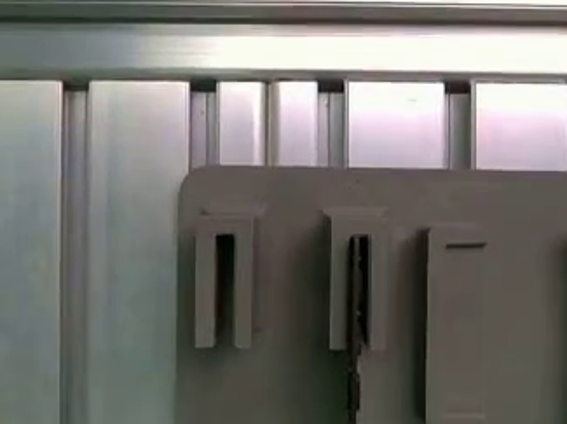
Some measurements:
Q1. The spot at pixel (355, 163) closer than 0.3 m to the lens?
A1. yes

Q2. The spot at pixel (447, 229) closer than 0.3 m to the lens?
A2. yes

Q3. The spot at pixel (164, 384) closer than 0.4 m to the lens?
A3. yes

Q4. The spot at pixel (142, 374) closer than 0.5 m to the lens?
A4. yes

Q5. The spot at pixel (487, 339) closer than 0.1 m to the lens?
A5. no

